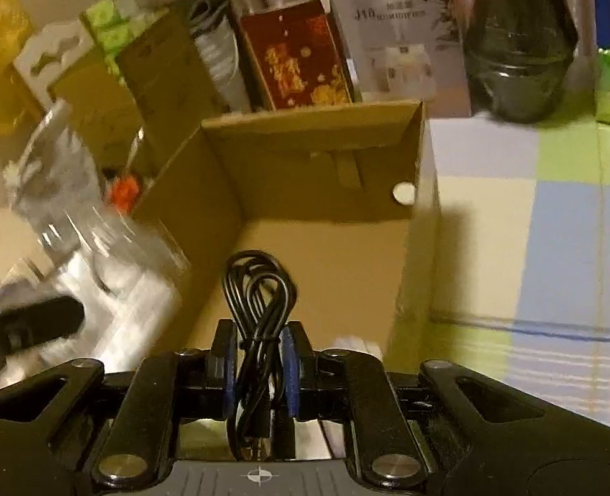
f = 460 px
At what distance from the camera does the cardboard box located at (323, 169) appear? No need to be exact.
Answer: about 42 cm
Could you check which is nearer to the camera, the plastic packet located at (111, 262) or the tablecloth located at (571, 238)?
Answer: the plastic packet
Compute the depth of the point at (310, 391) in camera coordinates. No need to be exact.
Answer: about 9 cm
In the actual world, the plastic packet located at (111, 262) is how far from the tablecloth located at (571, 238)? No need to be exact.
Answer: about 37 cm
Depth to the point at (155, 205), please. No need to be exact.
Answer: about 37 cm
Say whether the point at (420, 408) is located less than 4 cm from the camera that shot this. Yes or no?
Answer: no
